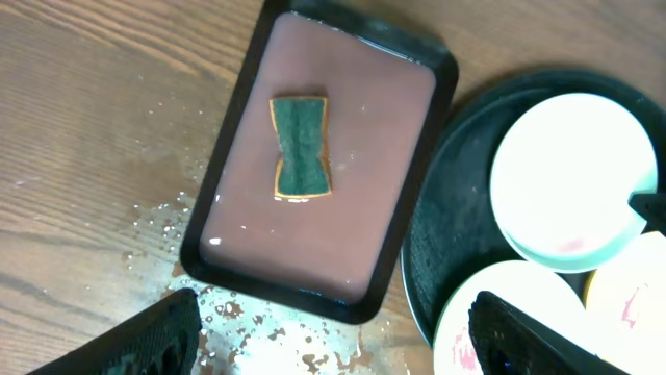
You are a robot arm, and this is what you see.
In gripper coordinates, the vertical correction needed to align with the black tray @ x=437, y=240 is 13 cm down.
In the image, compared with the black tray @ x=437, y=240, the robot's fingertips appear lower.
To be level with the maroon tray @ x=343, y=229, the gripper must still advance 22 cm.
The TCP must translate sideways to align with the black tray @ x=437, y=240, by 11 cm to the right.
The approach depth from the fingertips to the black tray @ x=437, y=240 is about 22 cm.
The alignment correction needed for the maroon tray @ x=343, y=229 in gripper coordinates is 1 cm to the right and 11 cm down.
